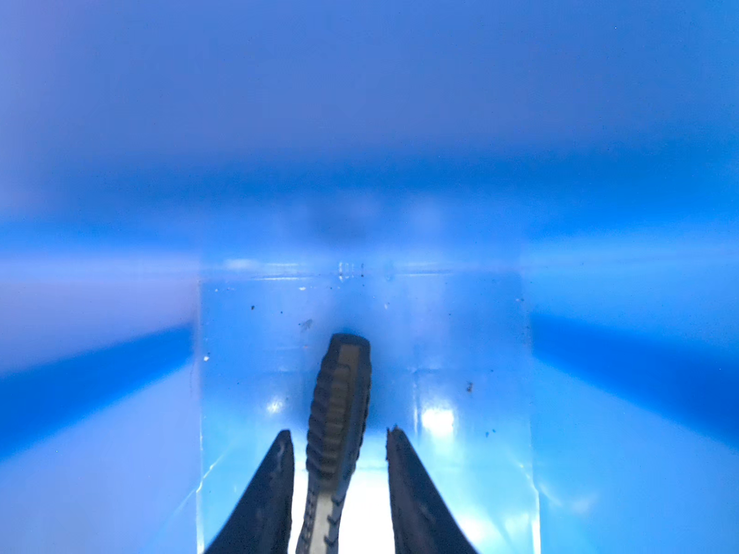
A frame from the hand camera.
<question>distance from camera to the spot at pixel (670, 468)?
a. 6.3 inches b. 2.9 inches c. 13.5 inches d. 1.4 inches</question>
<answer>b.</answer>
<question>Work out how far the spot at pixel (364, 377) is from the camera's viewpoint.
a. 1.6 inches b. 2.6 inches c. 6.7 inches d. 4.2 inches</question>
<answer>d.</answer>
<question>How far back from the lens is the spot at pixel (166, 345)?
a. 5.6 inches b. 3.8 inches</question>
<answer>b.</answer>
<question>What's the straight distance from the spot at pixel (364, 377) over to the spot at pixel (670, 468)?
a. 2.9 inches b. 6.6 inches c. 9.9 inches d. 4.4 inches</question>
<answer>a.</answer>
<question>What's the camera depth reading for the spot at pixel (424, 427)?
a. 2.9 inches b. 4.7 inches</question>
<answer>b.</answer>
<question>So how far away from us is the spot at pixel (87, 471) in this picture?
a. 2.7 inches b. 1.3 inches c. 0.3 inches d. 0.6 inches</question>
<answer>a.</answer>
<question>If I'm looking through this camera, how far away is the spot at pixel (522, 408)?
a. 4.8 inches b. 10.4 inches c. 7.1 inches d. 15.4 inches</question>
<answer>a.</answer>
